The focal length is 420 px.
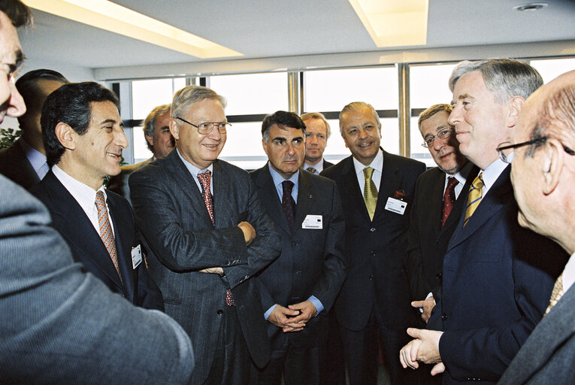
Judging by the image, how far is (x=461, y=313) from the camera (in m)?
1.65

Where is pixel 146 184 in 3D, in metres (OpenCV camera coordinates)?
(-0.77, -0.04, 2.32)

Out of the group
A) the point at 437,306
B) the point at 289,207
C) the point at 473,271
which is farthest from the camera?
the point at 289,207

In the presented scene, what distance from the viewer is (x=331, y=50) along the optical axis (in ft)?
27.0

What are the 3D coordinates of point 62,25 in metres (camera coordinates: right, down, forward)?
(-3.31, -2.45, 6.25)

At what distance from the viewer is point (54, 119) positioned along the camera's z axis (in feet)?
6.46

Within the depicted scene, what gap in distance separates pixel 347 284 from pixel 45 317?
9.22ft

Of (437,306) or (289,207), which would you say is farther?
(289,207)

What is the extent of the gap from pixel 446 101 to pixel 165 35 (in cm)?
562

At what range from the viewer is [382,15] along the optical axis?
8180 millimetres

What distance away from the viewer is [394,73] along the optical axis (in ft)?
28.1

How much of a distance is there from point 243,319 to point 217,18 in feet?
15.9

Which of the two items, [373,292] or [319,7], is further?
[319,7]

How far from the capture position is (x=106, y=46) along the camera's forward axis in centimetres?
764

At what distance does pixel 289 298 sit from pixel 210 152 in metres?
1.13

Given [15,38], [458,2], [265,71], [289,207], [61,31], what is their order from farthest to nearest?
[265,71]
[61,31]
[458,2]
[289,207]
[15,38]

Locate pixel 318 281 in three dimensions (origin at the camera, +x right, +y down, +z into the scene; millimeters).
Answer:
(217, 628, 2988)

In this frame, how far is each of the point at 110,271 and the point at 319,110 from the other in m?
7.87

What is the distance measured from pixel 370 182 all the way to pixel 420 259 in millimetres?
840

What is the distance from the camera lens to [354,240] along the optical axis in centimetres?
331

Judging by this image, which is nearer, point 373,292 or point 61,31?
point 373,292

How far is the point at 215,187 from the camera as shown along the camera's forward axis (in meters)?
2.46

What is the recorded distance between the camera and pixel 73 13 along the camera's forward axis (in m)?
6.02
